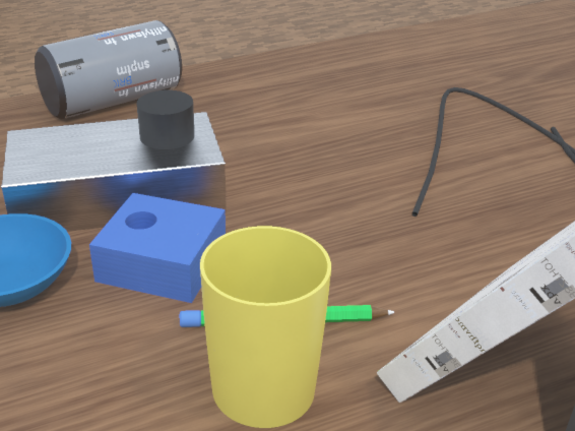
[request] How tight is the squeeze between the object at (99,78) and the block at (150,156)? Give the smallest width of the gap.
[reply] 0.076 m
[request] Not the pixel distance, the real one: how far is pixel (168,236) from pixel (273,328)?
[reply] 0.154 m
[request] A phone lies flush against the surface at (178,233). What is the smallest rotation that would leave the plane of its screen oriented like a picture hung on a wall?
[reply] 90 deg
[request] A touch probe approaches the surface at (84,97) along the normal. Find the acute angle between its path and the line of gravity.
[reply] 80 deg
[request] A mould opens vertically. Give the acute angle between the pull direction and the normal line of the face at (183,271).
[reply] 90 deg
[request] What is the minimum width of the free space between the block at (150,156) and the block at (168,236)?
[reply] 0.006 m
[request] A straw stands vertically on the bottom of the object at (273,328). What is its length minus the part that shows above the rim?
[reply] 0.083 m
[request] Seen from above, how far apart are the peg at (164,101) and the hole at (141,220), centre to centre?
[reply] 0.095 m
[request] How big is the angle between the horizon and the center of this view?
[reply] 34 deg
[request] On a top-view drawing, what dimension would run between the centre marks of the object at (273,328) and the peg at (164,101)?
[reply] 0.227 m
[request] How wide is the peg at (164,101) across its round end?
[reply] 0.042 m
